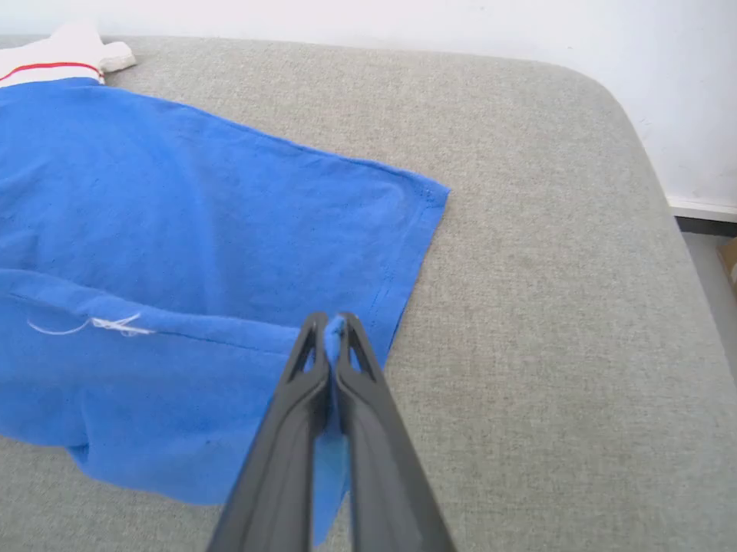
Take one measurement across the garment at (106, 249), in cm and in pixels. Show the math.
Physical span ≈ 24.3 cm
Endpoints: (32, 442), (165, 101)
Apparent span = √((165 − 32)² + (442 − 101)²) = 366 px
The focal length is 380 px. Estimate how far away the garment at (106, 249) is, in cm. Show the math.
Depth = focal length × physical span ÷ apparent span = 380 × 24.3 ÷ 366 = 25.2 cm
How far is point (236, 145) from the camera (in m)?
0.275
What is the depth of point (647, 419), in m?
0.206
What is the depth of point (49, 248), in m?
0.230
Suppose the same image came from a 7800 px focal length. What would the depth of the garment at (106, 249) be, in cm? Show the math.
Depth = focal length × physical span ÷ apparent span = 7800 × 24.3 ÷ 366 = 517.9 cm
